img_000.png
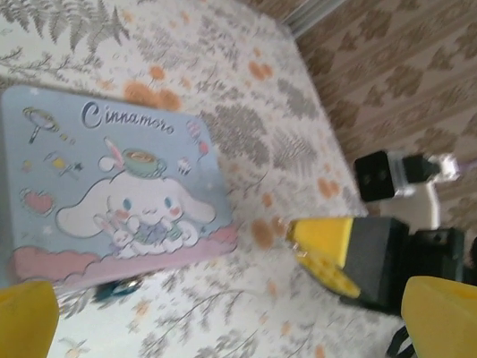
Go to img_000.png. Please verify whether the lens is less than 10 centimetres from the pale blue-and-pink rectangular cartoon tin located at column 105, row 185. Nope
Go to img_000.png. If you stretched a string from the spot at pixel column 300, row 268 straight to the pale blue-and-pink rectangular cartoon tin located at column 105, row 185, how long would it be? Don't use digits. Thirty-three centimetres
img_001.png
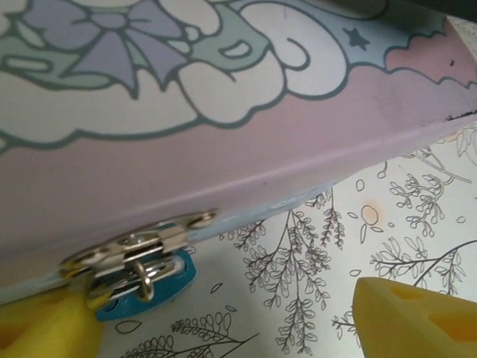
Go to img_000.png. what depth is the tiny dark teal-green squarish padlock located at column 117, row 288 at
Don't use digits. Twenty-five centimetres
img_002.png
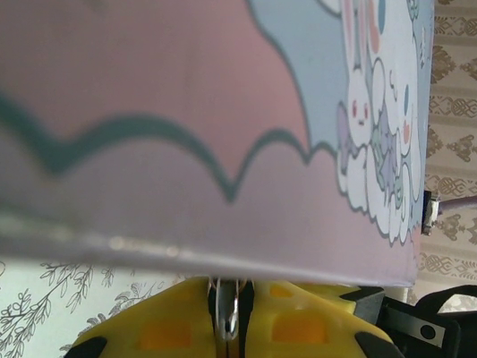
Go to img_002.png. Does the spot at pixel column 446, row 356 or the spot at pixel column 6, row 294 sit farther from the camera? The spot at pixel column 446, row 356
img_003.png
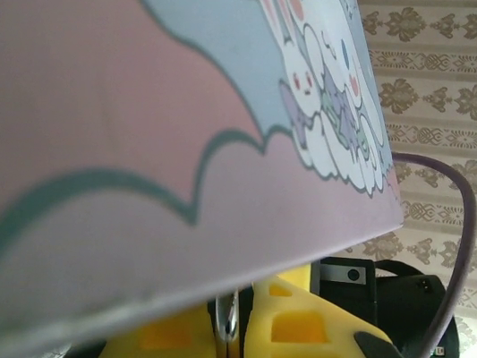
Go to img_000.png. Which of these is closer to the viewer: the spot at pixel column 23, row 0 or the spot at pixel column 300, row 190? The spot at pixel column 23, row 0
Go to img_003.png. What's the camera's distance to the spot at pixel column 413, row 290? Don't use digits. Twenty-four centimetres
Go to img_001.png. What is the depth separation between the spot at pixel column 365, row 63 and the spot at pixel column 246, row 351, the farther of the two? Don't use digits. Four centimetres
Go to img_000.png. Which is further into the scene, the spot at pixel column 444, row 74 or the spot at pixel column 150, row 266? The spot at pixel column 444, row 74
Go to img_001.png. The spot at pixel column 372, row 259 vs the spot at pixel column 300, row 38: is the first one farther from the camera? Yep
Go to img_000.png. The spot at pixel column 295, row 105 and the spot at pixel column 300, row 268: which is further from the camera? The spot at pixel column 295, row 105
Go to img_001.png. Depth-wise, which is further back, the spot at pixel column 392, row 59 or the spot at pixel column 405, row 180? The spot at pixel column 405, row 180
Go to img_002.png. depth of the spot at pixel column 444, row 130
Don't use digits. Sixty-three centimetres
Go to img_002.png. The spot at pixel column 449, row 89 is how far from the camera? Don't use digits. Sixty-three centimetres
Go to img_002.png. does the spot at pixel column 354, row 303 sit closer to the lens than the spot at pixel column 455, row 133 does Yep
